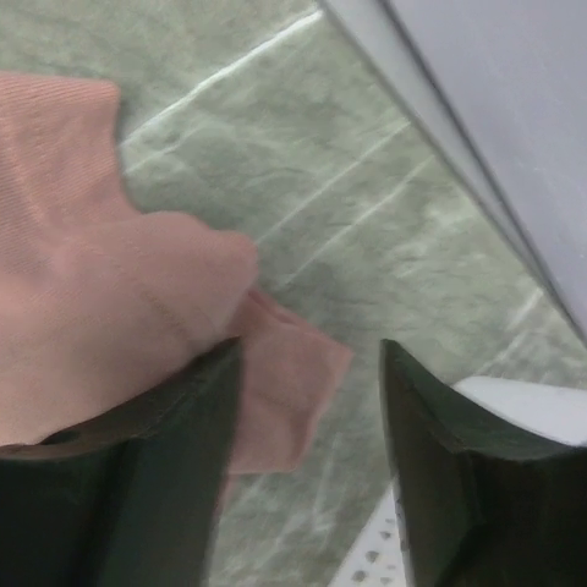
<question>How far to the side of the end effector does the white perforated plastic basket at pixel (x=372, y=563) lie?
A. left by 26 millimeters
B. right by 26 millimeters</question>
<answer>B</answer>
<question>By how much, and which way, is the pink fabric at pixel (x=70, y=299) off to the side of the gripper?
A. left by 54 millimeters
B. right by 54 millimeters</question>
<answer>A</answer>
